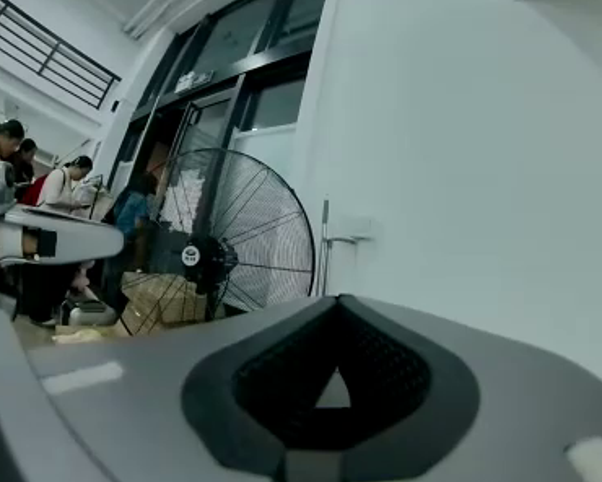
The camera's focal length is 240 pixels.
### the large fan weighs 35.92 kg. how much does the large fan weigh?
it weighs 35.92 kg.

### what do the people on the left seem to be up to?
looking down, maybe working at something

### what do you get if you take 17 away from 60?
60 minus 17 is 43.

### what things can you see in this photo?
there's a big round black fan, a few people, some cardboard boxes, dark-framed glass doors, a railing, a pale wall and part of a grey gripper.

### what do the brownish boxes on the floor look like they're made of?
they look like they're made of cardboard.

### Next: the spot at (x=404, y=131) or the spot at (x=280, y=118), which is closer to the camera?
the spot at (x=404, y=131)

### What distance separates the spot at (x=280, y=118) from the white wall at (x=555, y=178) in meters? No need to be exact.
about 1.7 metres

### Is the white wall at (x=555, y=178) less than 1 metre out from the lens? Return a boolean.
true

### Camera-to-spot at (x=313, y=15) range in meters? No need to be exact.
about 1.7 metres

